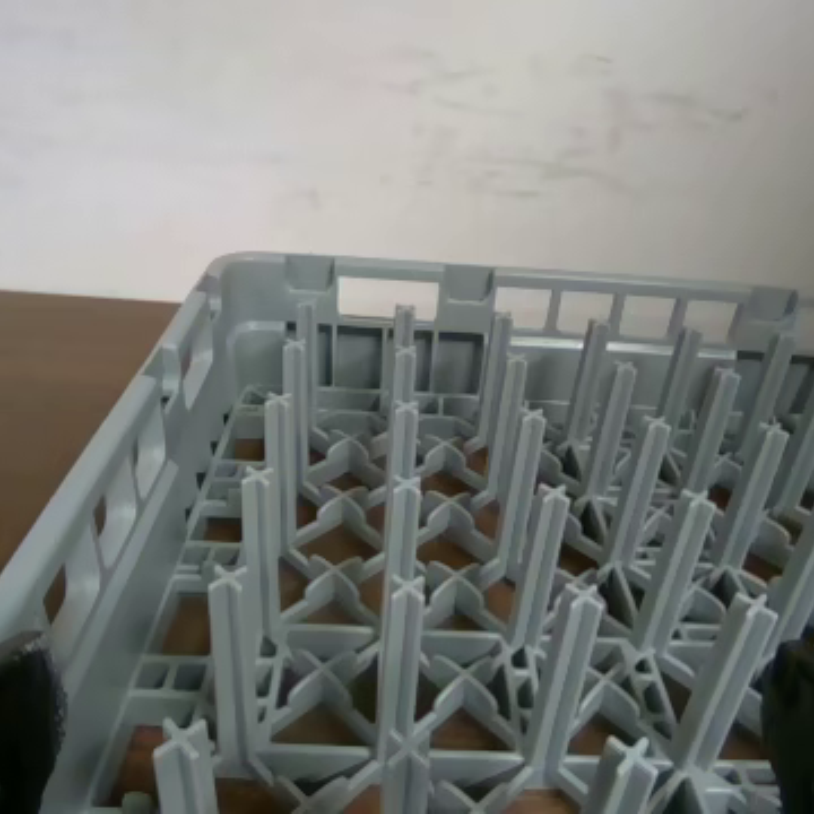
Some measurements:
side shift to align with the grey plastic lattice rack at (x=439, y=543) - right 13 millimeters
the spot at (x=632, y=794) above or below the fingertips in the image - below
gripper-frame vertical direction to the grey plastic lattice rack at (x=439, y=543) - down
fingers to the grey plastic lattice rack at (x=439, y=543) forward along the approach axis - 231 millimeters
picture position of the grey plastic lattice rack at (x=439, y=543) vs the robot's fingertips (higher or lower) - higher
